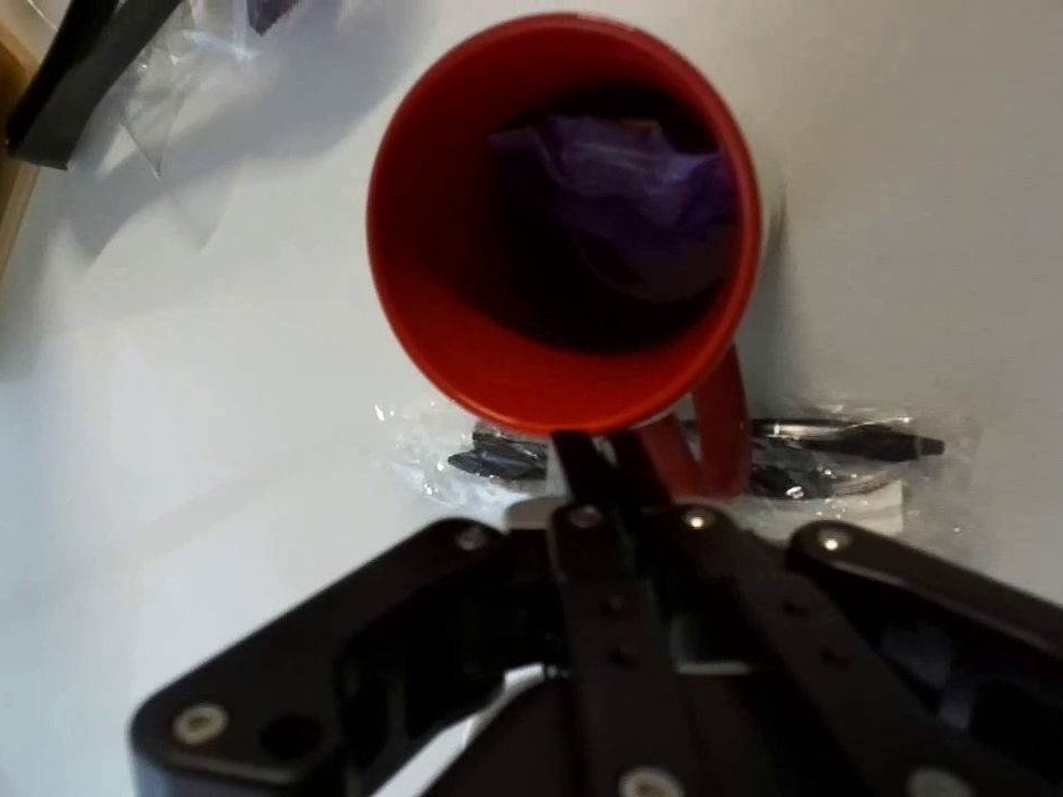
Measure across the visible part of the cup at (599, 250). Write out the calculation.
Physical size ≈ 8.7 cm
Edges: (367, 223), (758, 270)
Size in pixels = √((758 − 367)² + (270 − 223)²) = 394 px
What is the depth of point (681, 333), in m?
0.205
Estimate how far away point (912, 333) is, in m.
0.240
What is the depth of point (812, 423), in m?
0.251
